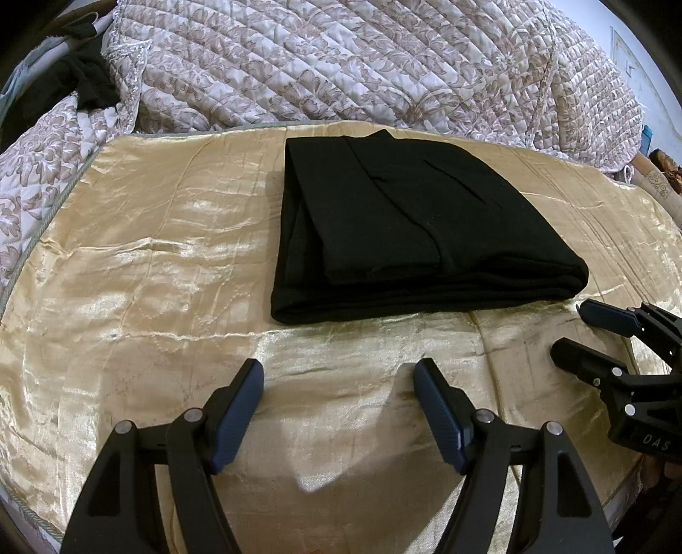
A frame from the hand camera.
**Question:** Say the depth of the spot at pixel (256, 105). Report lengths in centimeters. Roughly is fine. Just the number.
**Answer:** 29

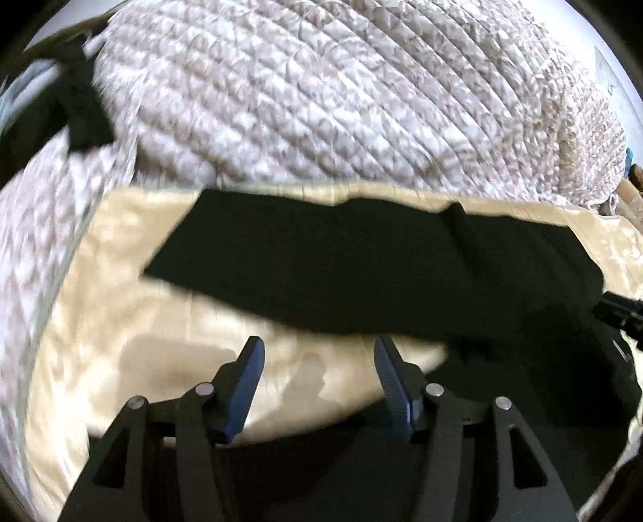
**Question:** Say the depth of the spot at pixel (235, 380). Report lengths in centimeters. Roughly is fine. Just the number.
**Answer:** 8

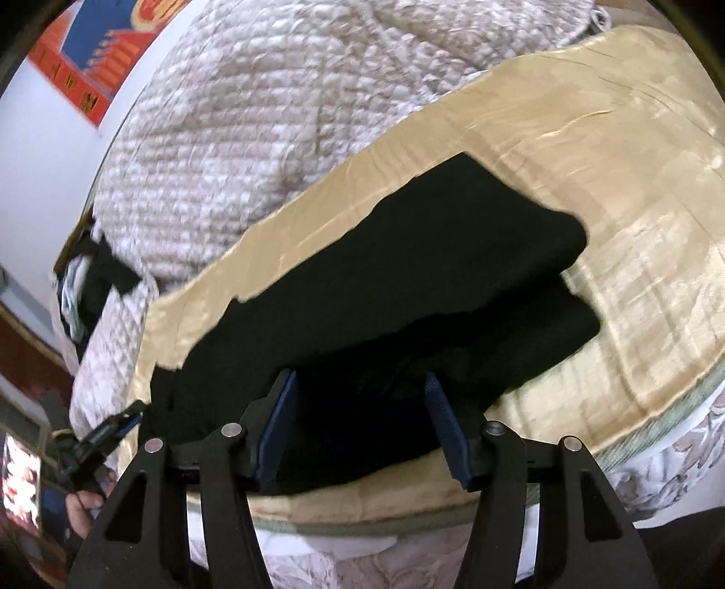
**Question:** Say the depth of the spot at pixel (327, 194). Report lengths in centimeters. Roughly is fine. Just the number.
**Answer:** 36

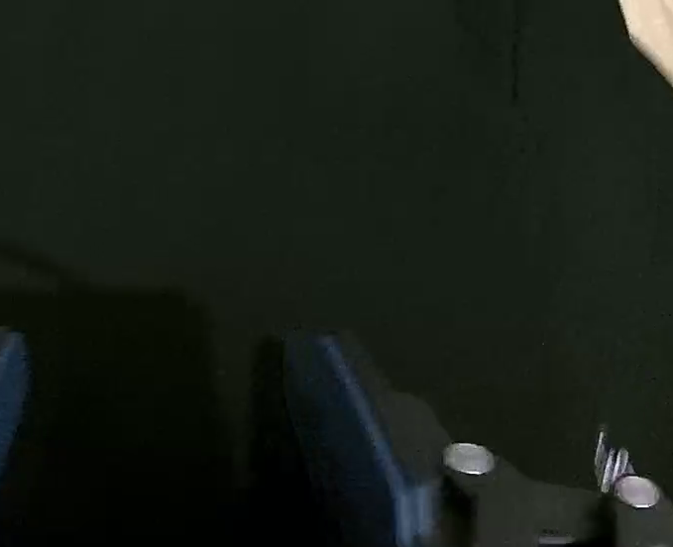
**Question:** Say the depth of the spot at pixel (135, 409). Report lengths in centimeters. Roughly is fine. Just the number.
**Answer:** 14

